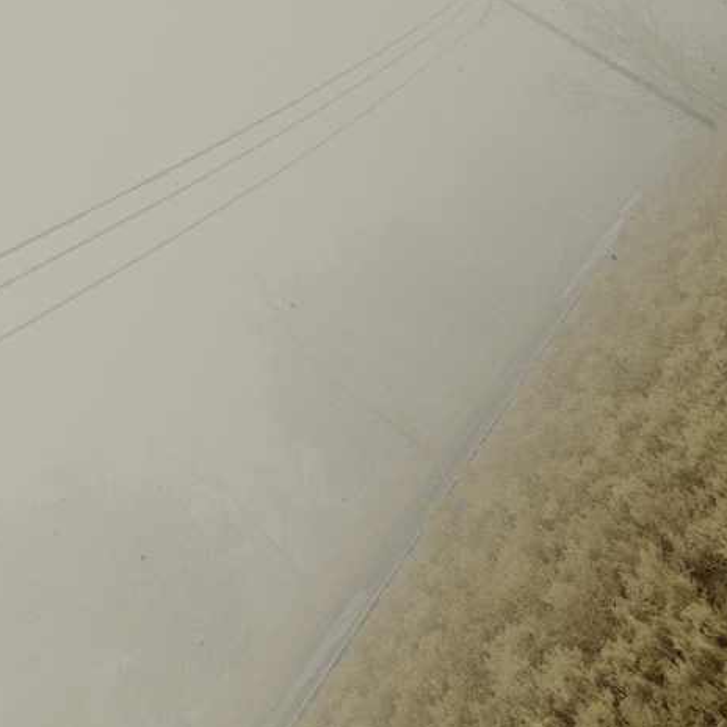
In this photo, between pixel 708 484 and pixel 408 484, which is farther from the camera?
pixel 408 484

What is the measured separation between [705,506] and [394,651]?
749 cm

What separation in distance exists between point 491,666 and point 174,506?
29.2m

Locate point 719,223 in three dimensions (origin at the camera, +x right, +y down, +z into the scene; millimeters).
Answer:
(8570, -3444, 12167)

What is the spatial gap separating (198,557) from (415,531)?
2056cm

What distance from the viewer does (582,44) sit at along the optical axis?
2166cm

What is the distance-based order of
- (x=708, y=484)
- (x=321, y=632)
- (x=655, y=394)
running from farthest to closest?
(x=321, y=632) > (x=655, y=394) > (x=708, y=484)

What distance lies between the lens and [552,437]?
37.8 feet

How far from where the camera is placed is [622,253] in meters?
20.3

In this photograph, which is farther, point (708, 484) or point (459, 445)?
point (459, 445)

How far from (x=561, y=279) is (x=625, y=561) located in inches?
1212

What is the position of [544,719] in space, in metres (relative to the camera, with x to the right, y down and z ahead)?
(1.90, 3.73, 5.87)

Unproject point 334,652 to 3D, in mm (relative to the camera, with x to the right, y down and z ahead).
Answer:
(-902, 8453, 15902)

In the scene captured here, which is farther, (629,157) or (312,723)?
(629,157)

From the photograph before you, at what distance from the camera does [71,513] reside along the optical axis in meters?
30.3

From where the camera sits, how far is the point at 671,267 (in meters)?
13.7

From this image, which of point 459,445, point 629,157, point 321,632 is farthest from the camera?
point 629,157

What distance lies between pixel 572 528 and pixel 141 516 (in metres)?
32.7

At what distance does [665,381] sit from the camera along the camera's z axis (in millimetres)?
8859

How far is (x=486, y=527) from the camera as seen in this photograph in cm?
1169
